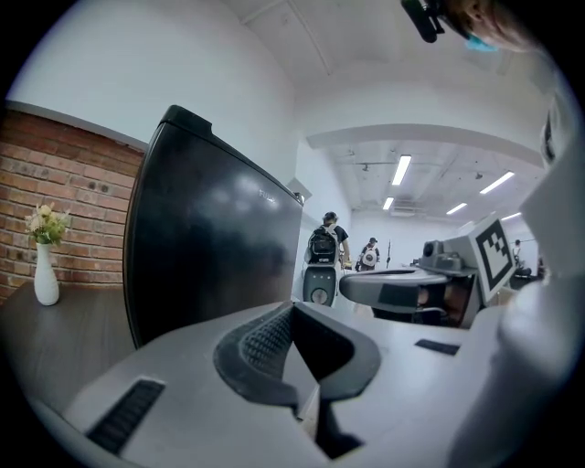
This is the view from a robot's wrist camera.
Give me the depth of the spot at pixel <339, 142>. 1.23m
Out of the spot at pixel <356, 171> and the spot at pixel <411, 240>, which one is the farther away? the spot at pixel <411, 240>
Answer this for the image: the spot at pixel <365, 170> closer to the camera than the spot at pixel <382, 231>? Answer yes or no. yes
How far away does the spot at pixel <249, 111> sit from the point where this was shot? 0.85m
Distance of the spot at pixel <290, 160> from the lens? 1.12m
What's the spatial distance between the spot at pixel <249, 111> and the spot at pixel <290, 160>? 0.53m
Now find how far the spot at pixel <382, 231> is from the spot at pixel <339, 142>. 4.90m
